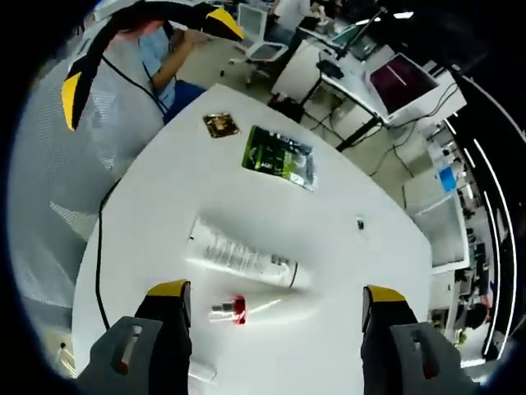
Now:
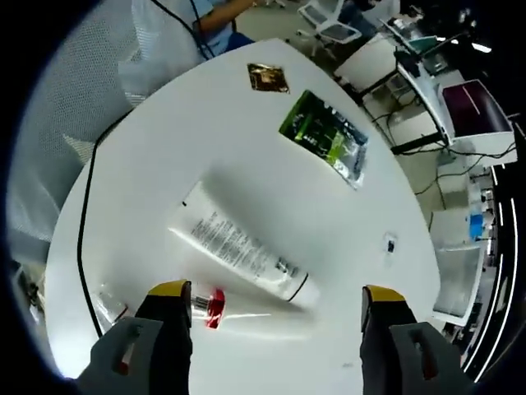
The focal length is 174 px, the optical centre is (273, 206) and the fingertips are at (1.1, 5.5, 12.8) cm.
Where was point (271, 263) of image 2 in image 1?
[267, 261]
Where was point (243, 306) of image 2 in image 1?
[259, 301]
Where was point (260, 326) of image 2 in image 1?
[276, 313]
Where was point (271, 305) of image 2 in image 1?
[280, 295]
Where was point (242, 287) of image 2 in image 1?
[254, 286]
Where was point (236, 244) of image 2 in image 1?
[238, 255]
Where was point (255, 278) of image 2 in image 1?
[259, 276]
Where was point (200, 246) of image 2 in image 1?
[213, 264]
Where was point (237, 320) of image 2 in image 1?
[258, 313]
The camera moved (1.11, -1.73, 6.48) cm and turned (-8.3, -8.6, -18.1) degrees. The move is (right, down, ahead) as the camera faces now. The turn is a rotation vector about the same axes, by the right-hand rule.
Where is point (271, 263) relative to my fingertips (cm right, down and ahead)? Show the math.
Match in image 1: (267, 261)
Lens distortion: small
Corrected for the turn = (267, 261) rotated by (8.3, 8.6, 18.1) degrees = (280, 234)
Disparity in y = 234 − 263 = -29 px
Pixels from centre = 234 − 206 = 28 px
Depth = (focal length × move down − pixels from centre × move ahead) ÷ disparity = (174 × (-1.73) − 28 × 6.48) ÷ (-29) = (-301.02 − 181.44) ÷ (-29) = -482.46 ÷ (-29) = 16.6 cm
Right of the camera ≈ -0.3 cm
Down from the camera ≈ 5.6 cm
From the fingertips = (right, down, depth) − fingertips = (-0.3, 5.6, 16.6) − (1.1, 5.5, 12.8) = (-1.4, 0.1, 3.8) cm
Between the fingers? no
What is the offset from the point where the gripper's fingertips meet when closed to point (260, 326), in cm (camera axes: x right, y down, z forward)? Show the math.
Match in image 1: (276, 313)
Lens distortion: too large to triangulate
Estimated depth ≈ 15.1 cm
Right of the camera ≈ -1.3 cm
Down from the camera ≈ 12.5 cm
From the fingertips = (right, down, depth) − fingertips = (-1.3, 12.5, 15.1) − (1.1, 5.5, 12.8) = (-2.4, 7.0, 2.3) cm
Between the fingers? no
